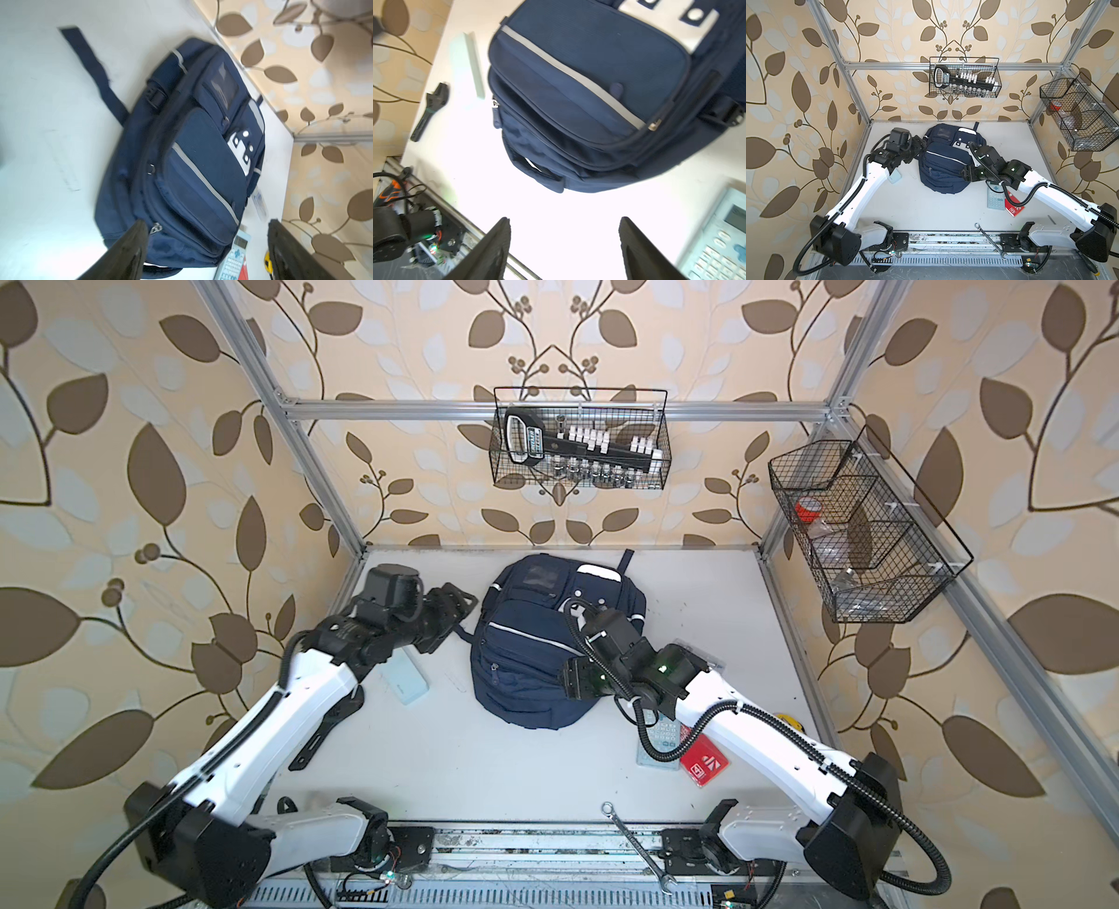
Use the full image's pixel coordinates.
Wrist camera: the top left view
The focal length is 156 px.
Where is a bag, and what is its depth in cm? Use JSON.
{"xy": [193, 157], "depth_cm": 27.4}
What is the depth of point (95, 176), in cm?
25.3
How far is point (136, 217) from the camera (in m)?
0.233
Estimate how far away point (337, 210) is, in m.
0.639
